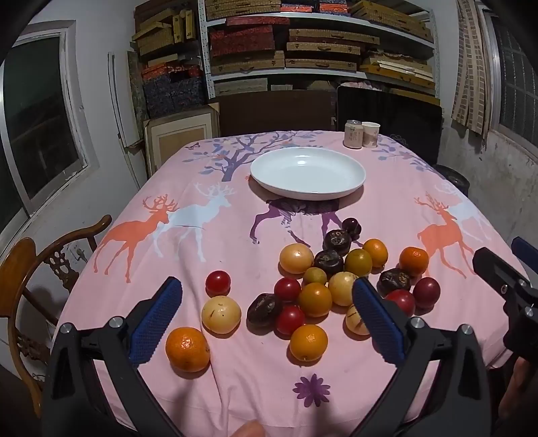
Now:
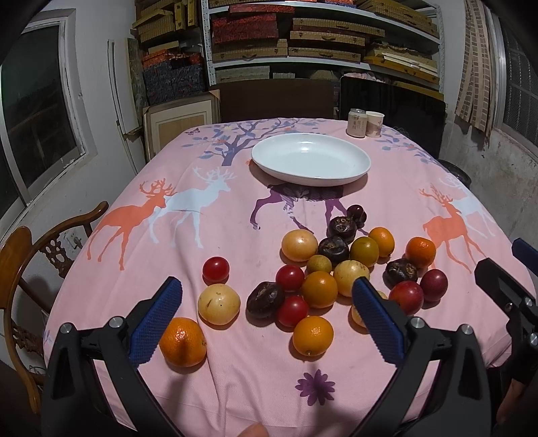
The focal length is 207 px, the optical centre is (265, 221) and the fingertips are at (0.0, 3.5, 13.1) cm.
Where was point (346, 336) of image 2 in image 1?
[340, 342]
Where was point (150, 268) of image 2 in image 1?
[156, 280]
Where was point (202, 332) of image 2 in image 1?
[206, 340]
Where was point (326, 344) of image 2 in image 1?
[321, 350]
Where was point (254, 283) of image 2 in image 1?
[254, 294]
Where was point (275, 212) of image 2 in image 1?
[273, 227]
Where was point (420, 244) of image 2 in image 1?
[412, 253]
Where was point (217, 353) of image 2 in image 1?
[219, 359]
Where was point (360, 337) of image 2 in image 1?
[355, 343]
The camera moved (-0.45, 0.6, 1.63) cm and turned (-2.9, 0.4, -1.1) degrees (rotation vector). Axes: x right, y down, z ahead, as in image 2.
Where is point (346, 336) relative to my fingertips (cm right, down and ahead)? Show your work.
Match in image 1: (340, 342)
Lens distortion: too large to triangulate
Depth ≈ 17.0 cm
Right of the camera ≈ 8.0 cm
Down from the camera ≈ 11.3 cm
From the fingertips = (right, down, depth) - fingertips = (8.0, 11.3, 17.0) - (0.0, 3.5, 13.1) = (8.0, 7.8, 3.9) cm
Between the fingers? no
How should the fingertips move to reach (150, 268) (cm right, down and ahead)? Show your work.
Match in image 1: (156, 280)
Lens distortion: too large to triangulate
Depth ≈ 24.1 cm
Right of the camera ≈ -15.4 cm
Down from the camera ≈ 6.2 cm
From the fingertips = (right, down, depth) - fingertips = (-15.4, 6.2, 24.1) - (0.0, 3.5, 13.1) = (-15.4, 2.7, 11.0) cm
Between the fingers? no
